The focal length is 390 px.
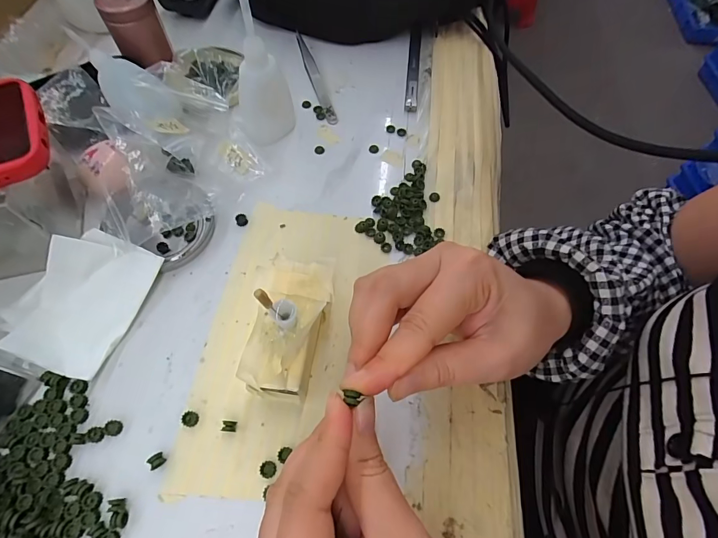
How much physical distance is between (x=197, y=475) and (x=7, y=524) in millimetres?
94

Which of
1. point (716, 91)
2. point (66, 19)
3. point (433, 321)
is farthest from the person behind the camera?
point (716, 91)

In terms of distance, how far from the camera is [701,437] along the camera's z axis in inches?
7.28

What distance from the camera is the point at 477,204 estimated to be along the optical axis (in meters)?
0.312

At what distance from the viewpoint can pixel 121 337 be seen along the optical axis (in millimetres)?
254

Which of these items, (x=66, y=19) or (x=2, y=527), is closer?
(x=2, y=527)

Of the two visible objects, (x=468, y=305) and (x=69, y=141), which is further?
(x=69, y=141)

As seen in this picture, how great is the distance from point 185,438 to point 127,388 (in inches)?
1.99

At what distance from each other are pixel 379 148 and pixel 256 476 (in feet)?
0.863

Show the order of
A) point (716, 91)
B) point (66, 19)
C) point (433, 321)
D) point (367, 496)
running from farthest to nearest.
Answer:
point (716, 91)
point (66, 19)
point (433, 321)
point (367, 496)

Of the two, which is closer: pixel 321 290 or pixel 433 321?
pixel 433 321

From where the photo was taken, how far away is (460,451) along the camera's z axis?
0.757 feet

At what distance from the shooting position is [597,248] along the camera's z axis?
27.0 cm

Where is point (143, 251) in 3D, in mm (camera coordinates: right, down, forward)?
(-150, -12, 271)

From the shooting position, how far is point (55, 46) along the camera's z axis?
389mm

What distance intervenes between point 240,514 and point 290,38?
41.9 centimetres

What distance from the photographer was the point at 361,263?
29.1 centimetres

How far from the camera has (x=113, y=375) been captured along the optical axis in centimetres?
24.6

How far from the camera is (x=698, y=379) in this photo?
198 millimetres

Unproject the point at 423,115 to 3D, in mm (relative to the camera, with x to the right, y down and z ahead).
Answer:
(58, -140, 355)

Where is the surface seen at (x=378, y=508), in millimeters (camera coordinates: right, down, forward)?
(7, 91, 148)

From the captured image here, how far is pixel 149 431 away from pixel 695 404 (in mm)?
296

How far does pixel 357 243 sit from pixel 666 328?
20.3 centimetres
